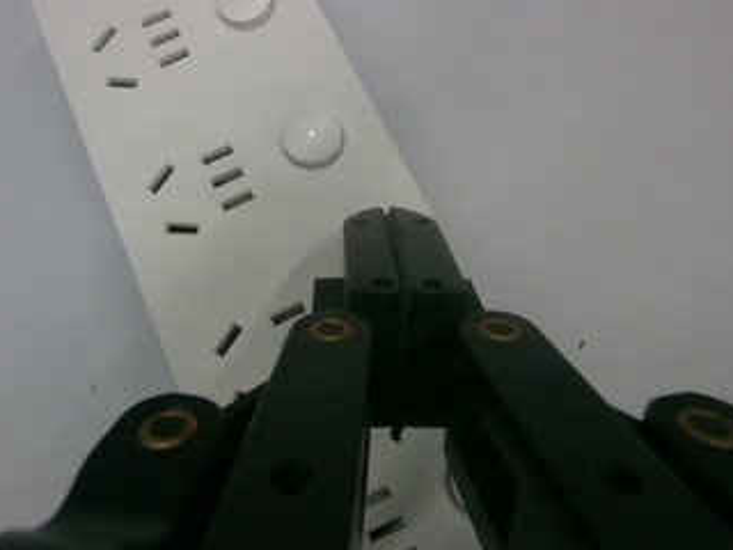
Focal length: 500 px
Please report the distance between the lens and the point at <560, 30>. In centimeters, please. Maybe 15.9 cm.
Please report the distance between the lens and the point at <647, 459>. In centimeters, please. Maybe 5.4 cm.
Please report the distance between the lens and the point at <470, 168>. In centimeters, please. Maybe 15.0 cm.
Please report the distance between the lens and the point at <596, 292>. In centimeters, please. Maybe 14.1 cm.
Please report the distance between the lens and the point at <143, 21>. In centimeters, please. Maybe 12.7 cm.
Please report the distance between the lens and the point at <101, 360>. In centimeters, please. Maybe 13.9 cm.
